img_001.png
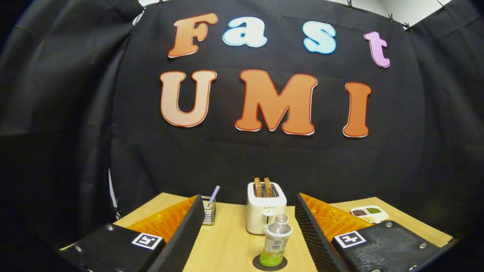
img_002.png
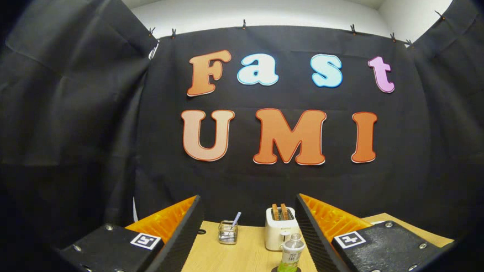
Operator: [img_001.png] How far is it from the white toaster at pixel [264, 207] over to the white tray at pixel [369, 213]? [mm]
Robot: 499
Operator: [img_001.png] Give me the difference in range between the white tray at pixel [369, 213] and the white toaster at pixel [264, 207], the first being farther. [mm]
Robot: 82
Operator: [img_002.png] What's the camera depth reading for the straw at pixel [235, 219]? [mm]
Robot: 713
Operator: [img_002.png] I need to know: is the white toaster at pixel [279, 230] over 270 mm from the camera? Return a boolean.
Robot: True
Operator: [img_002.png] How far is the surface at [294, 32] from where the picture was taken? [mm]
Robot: 990
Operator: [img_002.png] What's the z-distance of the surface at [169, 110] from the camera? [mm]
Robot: 996
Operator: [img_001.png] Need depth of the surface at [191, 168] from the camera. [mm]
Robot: 818
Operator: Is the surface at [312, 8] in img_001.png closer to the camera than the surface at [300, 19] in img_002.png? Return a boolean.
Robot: True
